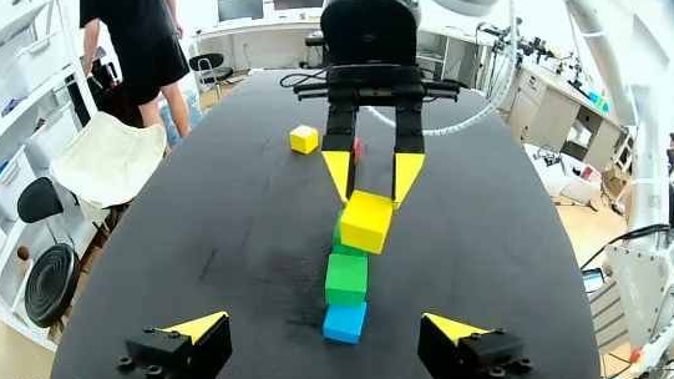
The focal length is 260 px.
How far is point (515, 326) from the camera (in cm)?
20.9
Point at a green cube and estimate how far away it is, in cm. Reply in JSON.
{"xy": [345, 278], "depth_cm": 19.4}
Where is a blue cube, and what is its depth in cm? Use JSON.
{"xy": [343, 324], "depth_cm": 19.7}
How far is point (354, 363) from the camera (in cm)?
20.3
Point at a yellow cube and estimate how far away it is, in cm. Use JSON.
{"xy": [365, 222], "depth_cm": 17.5}
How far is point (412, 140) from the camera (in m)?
0.175
